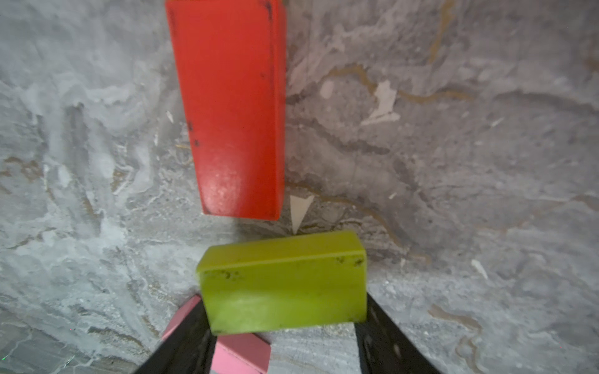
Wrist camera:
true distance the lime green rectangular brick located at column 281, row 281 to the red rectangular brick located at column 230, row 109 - 5 cm
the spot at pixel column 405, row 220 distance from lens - 9 cm
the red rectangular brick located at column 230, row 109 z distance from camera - 6 cm
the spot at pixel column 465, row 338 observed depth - 11 cm
